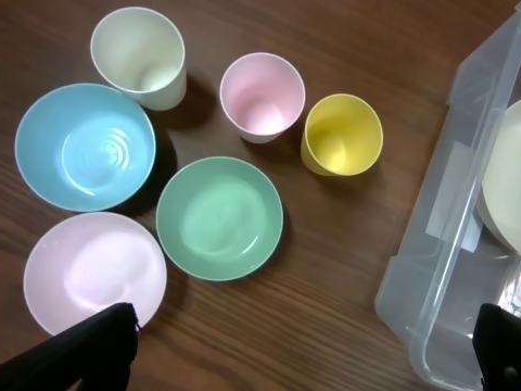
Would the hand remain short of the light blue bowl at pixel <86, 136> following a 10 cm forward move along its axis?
yes
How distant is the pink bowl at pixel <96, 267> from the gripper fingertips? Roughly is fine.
Measured at the fingertips, my distance to the pink bowl at pixel <96, 267> is 34 cm.
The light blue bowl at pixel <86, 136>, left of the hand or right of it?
To line up with the light blue bowl at pixel <86, 136>, the gripper must shift left.
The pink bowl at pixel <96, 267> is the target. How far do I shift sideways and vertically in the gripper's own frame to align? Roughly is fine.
To line the gripper up with the pink bowl at pixel <96, 267> in its own frame, it should move 21 cm left and 15 cm down.
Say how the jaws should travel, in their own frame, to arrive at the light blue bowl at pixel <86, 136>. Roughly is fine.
Using the gripper's own axes, the move from the fingertips to the light blue bowl at pixel <86, 136> is 23 cm left, 3 cm down and 28 cm forward.
